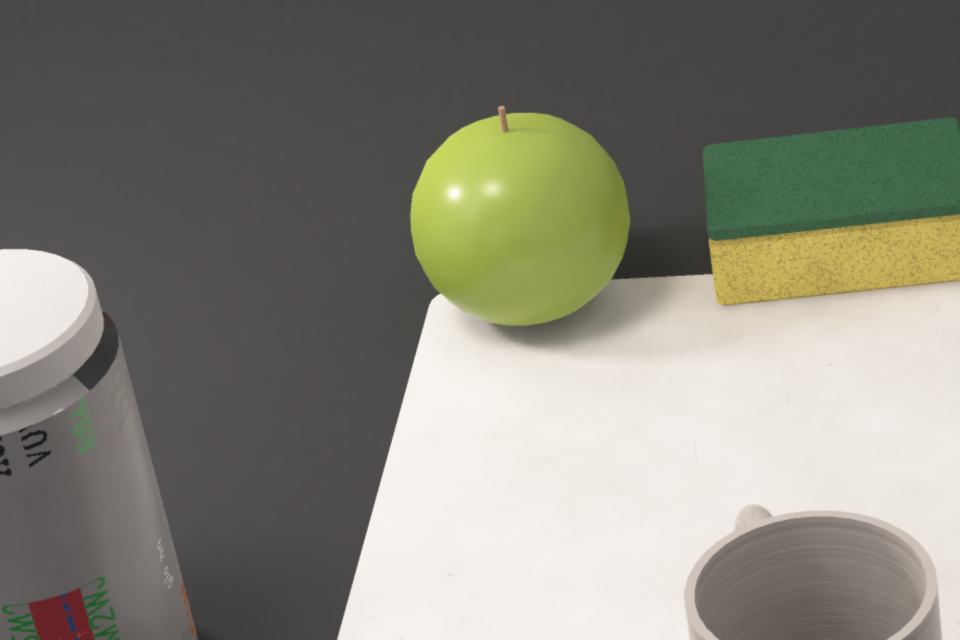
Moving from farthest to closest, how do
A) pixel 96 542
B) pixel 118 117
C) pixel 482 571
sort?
pixel 118 117 → pixel 482 571 → pixel 96 542

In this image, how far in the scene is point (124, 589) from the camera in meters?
0.92

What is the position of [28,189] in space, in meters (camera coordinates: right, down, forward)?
(-0.200, -0.058, 1.274)

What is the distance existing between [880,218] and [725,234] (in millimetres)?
58

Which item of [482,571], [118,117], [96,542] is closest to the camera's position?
[96,542]

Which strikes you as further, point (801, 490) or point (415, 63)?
point (415, 63)

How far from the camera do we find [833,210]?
108.5 centimetres

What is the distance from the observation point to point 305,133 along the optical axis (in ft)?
4.20

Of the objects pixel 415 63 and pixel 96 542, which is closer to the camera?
pixel 96 542

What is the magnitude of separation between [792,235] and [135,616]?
307 mm

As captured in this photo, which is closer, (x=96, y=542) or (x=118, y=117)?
(x=96, y=542)

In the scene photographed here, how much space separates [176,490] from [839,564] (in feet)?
0.97

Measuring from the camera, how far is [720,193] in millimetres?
1108

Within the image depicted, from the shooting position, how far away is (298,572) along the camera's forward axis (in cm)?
100.8

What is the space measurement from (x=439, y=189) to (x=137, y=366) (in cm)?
14.8

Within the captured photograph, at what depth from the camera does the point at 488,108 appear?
4.176ft

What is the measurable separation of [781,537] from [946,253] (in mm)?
260

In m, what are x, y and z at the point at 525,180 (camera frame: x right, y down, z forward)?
(0.017, -0.052, 1.070)

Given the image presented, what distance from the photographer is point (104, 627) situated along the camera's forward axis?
0.92 metres

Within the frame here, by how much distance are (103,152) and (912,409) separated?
42.9cm

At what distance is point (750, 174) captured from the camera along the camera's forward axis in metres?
1.12

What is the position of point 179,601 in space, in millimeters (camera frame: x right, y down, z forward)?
(-99, 93, 952)

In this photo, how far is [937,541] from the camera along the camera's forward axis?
0.97 meters
